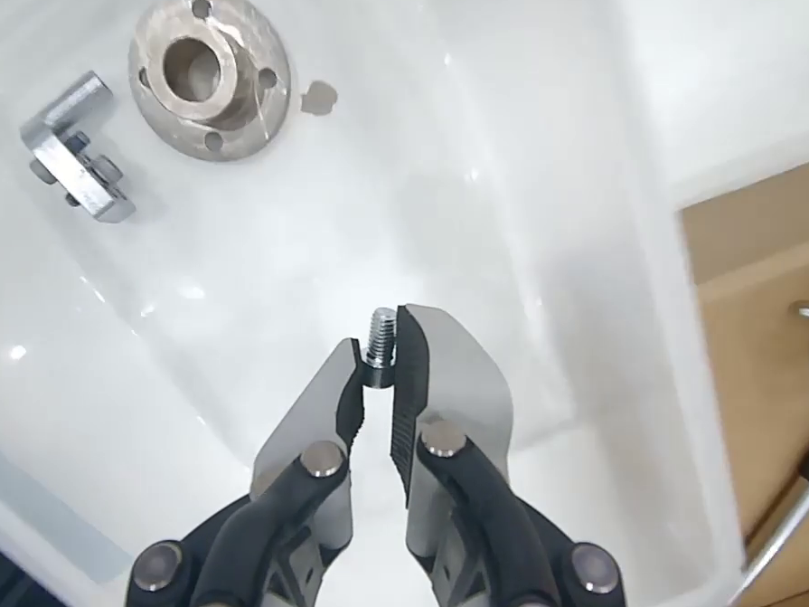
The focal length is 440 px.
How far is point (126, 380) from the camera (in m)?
0.209
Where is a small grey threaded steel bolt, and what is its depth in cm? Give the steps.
Pixel: (380, 335)
Edges: (376, 388), (382, 306)
Span in pixels = √((382 - 376)² + (388 - 306)²) = 82 px
True span ≈ 2.3 cm
Distance = focal length · true span / span in pixels = 440 · 2.3 / 82 = 12.3 cm
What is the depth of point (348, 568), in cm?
26.9
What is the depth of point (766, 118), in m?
0.173
